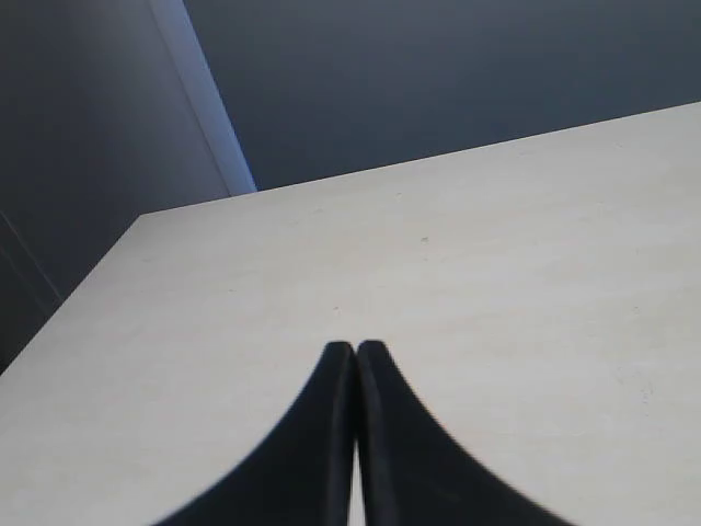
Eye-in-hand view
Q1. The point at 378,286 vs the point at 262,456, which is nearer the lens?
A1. point at 262,456

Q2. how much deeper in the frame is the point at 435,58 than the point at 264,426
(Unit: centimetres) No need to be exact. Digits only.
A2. 54

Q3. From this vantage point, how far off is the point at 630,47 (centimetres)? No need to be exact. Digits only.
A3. 89

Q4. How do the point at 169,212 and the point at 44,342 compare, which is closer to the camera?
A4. point at 44,342

